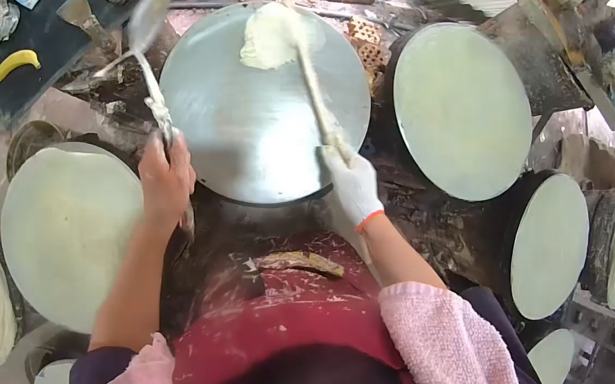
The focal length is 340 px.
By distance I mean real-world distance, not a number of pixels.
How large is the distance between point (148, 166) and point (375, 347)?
0.995 feet

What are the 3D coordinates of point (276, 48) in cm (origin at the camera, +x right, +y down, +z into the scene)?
(-5.0, -26.2, 57.6)

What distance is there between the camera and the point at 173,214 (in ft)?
1.214

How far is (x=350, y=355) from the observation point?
229 mm

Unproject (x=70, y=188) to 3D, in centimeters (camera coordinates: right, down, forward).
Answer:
(-42.4, -0.6, 49.7)

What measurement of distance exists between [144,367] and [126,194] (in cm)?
39.6

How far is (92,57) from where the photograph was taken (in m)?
0.547

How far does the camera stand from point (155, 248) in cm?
36.5

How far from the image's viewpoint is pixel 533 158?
167.5 cm

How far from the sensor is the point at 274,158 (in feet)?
1.984

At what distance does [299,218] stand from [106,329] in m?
1.047

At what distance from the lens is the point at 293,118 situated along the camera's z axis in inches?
23.95

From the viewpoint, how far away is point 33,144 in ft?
2.938

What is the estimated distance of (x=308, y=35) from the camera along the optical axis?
0.588 meters

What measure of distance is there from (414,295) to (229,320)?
17.9 cm

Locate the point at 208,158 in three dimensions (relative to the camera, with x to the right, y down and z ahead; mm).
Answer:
(-176, -61, 582)

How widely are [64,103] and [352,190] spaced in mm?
1386
